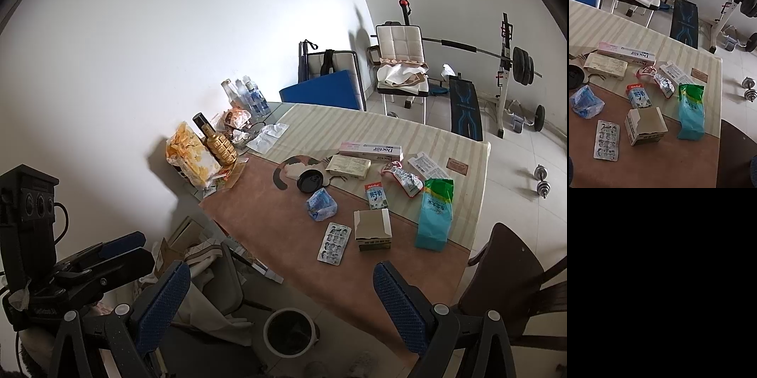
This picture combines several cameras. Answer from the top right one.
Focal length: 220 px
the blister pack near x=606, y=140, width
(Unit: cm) My estimate is 6.6 cm.
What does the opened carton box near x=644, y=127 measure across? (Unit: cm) Something like 10.5 cm.
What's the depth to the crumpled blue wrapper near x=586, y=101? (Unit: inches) Depth: 23.1 in.
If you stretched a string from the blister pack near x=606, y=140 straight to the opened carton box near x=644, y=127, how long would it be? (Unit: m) Just about 0.115 m.
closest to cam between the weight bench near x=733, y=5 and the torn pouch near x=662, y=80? Should be the torn pouch.
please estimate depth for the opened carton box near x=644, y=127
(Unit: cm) The camera is 53.5 cm from the opened carton box near x=644, y=127.
